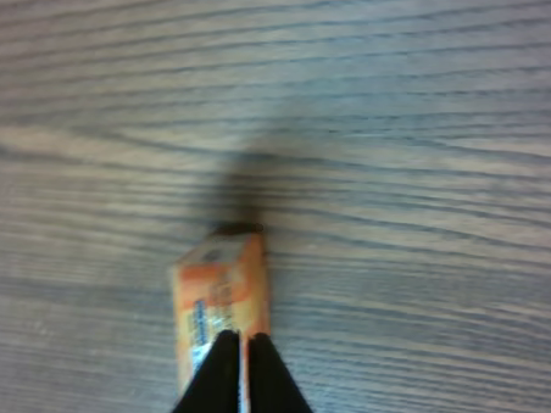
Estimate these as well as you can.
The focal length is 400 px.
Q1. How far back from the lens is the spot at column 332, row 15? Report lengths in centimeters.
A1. 16.1 cm

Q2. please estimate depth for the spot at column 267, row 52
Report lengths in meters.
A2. 0.164 m

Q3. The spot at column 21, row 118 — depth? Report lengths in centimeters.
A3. 17.1 cm

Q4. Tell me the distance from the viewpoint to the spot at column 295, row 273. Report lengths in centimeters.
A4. 17.3 cm

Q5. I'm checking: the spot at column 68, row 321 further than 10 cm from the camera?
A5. Yes

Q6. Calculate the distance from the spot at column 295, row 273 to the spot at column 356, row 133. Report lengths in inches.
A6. 2.5 in

